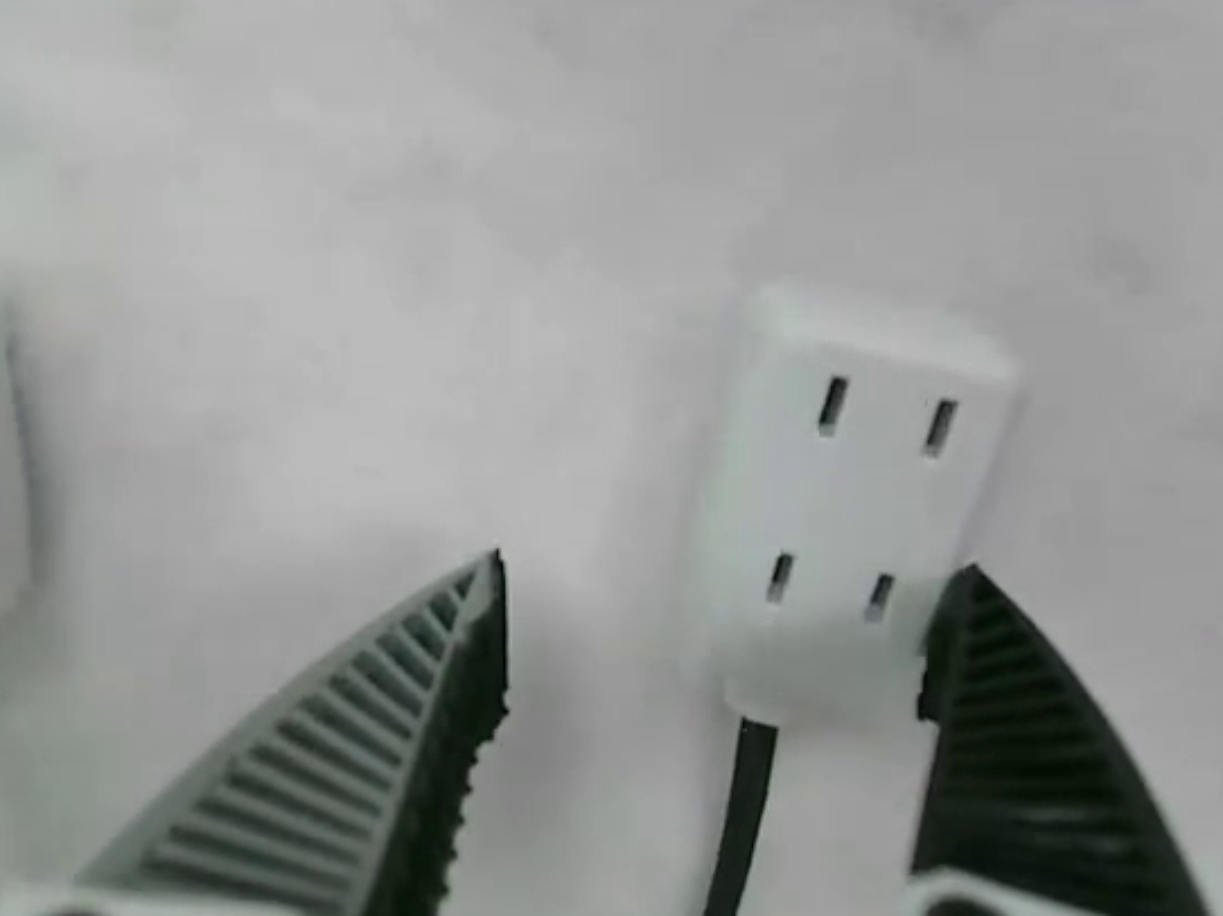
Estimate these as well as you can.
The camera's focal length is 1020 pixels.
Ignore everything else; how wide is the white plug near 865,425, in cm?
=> roughly 3.4 centimeters
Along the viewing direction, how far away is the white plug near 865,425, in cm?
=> roughly 12.9 centimeters
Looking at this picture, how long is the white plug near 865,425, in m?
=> roughly 0.059 meters
